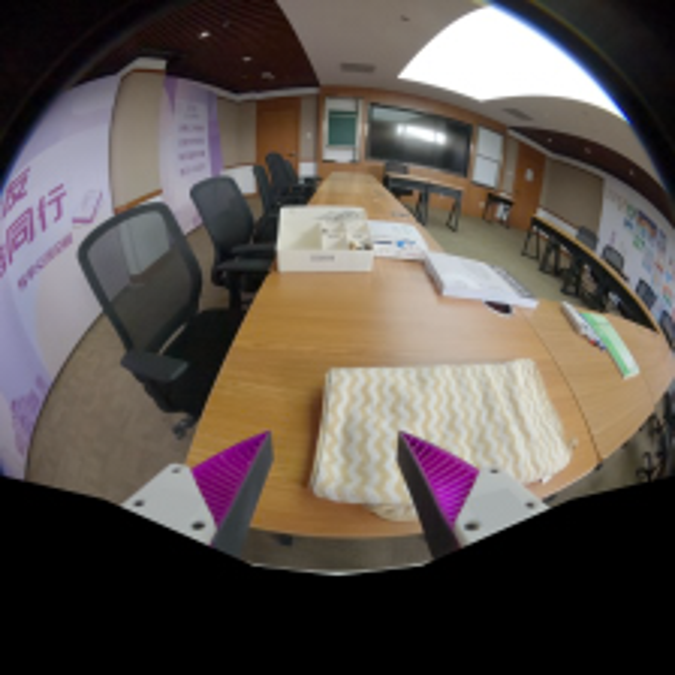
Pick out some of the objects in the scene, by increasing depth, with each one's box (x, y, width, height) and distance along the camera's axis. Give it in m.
yellow white striped towel: [310, 359, 263, 162], 0.266 m
white thick book: [425, 253, 111, 54], 0.561 m
white storage box: [277, 205, 97, 66], 0.619 m
black mesh office chair: [78, 202, 163, 235], 0.644 m
white thick book: [368, 220, 60, 39], 0.744 m
black mesh office chair: [190, 175, 84, 135], 0.903 m
black mesh office chair: [253, 166, 45, 78], 1.708 m
black mesh office chair: [265, 154, 48, 51], 2.216 m
black mesh office chair: [283, 157, 39, 33], 2.494 m
large black display screen: [368, 105, 105, 70], 4.063 m

